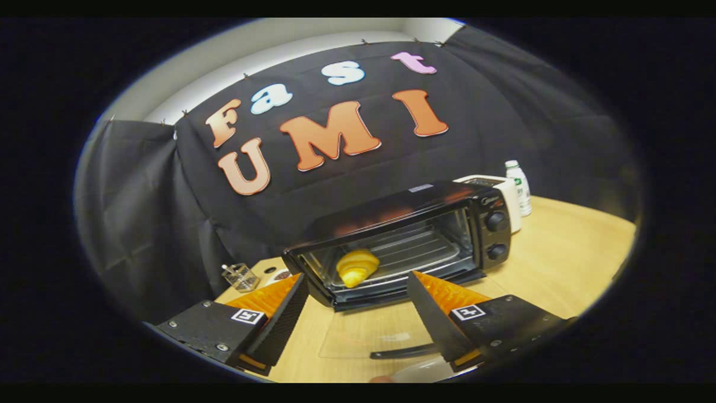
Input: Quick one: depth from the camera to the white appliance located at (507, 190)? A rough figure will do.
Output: 31 centimeters
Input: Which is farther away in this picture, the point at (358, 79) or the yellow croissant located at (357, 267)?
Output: the point at (358, 79)
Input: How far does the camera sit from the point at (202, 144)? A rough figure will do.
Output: 87 centimeters
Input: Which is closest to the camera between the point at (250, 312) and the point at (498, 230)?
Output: the point at (250, 312)
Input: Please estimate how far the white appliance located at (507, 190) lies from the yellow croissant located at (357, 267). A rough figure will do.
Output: 34 centimeters
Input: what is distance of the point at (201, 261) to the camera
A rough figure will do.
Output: 86 centimeters
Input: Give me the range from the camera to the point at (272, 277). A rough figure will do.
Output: 59 centimeters
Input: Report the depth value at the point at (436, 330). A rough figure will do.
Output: 8 centimeters
